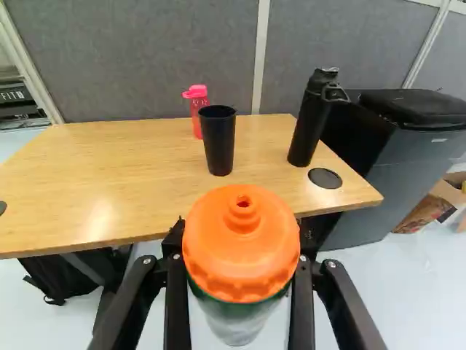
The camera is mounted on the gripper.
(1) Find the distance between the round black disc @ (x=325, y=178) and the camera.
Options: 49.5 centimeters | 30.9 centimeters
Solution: 49.5 centimeters
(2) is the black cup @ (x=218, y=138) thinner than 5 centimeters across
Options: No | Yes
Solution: No
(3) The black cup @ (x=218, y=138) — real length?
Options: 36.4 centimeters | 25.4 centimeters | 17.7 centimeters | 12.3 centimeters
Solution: 17.7 centimeters
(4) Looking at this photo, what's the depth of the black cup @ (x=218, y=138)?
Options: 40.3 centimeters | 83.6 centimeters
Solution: 40.3 centimeters
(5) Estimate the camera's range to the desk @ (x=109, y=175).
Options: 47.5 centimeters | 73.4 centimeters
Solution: 47.5 centimeters
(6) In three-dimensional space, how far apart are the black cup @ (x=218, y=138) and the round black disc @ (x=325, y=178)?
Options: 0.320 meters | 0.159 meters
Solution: 0.320 meters
